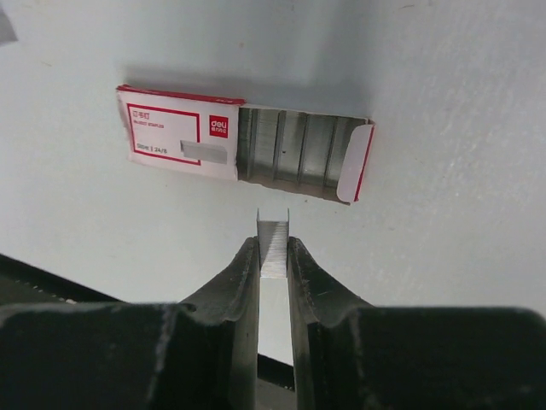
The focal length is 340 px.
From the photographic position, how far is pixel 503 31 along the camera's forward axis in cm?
12.1

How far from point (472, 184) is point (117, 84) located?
184 millimetres

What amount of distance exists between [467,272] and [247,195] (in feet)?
0.395

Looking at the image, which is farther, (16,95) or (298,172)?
(16,95)

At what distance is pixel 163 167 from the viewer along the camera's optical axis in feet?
0.590

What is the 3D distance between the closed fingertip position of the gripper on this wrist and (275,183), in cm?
3.6

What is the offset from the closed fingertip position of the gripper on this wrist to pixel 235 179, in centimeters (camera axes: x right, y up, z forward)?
(-2.0, 3.1, 2.1)

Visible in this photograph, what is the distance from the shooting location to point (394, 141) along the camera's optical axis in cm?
14.9

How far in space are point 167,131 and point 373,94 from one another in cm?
10.1

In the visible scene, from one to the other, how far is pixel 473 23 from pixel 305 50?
0.209ft

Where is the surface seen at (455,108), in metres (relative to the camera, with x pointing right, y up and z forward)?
(0.074, 0.040, 0.136)

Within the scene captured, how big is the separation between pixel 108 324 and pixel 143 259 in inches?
8.55

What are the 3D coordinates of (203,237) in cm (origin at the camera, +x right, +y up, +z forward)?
(-4.6, -1.9, 20.9)

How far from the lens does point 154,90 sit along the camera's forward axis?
172mm

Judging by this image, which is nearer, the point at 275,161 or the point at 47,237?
the point at 275,161

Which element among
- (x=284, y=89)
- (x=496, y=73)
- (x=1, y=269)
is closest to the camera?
(x=496, y=73)

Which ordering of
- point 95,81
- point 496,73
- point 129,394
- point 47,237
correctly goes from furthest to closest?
1. point 47,237
2. point 95,81
3. point 496,73
4. point 129,394

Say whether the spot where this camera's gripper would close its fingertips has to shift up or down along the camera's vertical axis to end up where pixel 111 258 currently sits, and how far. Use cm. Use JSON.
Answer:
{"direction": "down", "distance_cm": 2.1}

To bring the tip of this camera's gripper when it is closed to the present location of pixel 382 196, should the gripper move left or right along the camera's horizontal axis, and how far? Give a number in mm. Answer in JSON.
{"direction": "right", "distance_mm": 53}

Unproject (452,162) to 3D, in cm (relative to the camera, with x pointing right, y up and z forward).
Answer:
(7.7, 2.0, 14.6)

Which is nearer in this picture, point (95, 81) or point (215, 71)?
point (215, 71)

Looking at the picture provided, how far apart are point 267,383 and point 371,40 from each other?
9.18 inches

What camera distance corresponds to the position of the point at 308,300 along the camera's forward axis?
0.263ft

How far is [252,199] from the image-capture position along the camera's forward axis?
18.5cm

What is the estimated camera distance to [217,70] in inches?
6.24

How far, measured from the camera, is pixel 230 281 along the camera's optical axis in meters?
0.094

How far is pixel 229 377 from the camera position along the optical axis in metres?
0.062
